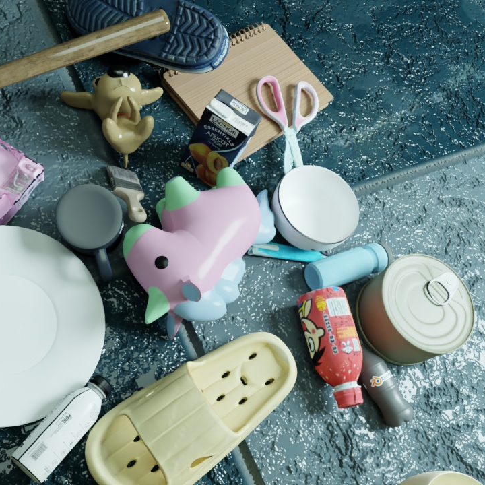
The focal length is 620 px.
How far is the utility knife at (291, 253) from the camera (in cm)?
80.0
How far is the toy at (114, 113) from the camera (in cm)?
77.1
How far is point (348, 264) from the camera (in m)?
0.783
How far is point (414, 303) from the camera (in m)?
0.743
